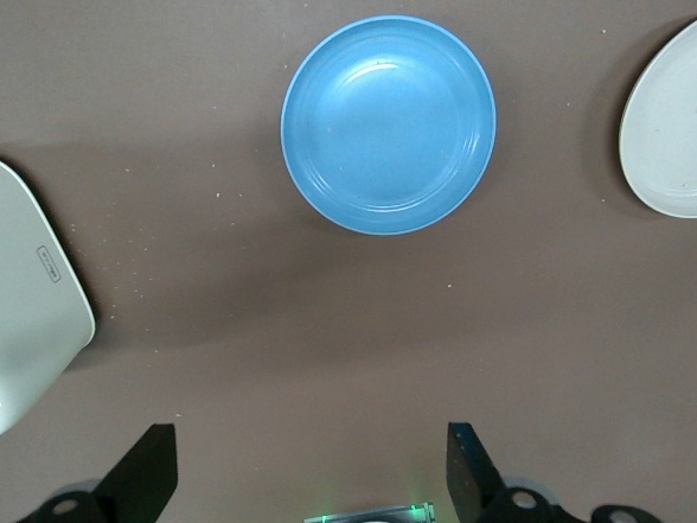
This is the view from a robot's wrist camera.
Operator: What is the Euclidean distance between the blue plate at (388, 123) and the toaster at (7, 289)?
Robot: 36.8 cm.
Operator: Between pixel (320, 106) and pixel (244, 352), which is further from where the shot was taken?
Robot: Pixel (244, 352).
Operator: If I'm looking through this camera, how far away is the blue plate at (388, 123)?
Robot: 43.6 cm.
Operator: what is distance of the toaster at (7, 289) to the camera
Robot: 38.7 cm.
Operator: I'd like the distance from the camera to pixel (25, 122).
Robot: 42.8 cm.
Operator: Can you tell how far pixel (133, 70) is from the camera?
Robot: 41.3 cm.
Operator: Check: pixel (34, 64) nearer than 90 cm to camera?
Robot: Yes.
